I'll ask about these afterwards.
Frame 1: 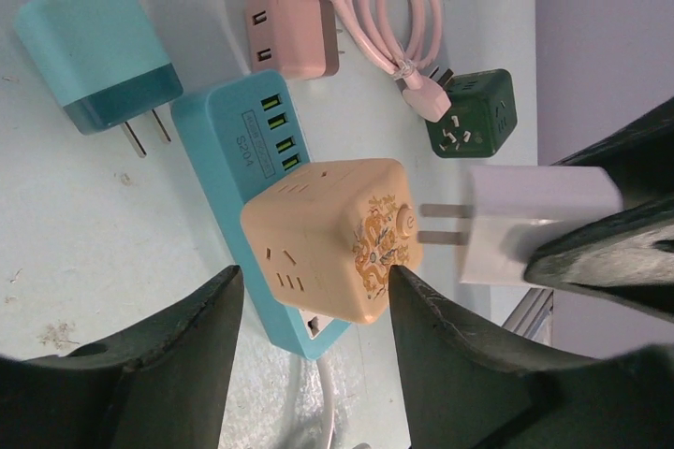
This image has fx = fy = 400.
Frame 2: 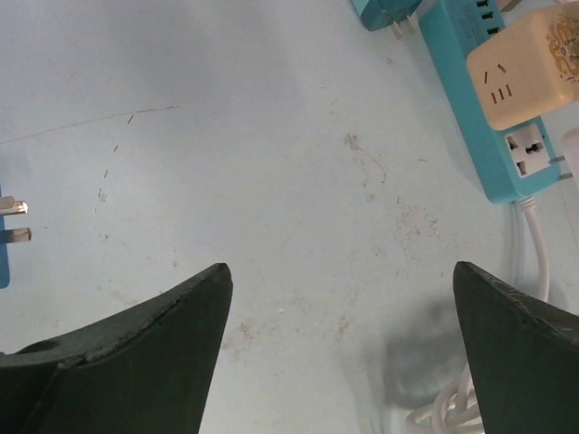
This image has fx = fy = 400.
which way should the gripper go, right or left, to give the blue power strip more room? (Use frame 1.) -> right
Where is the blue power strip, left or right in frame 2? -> right
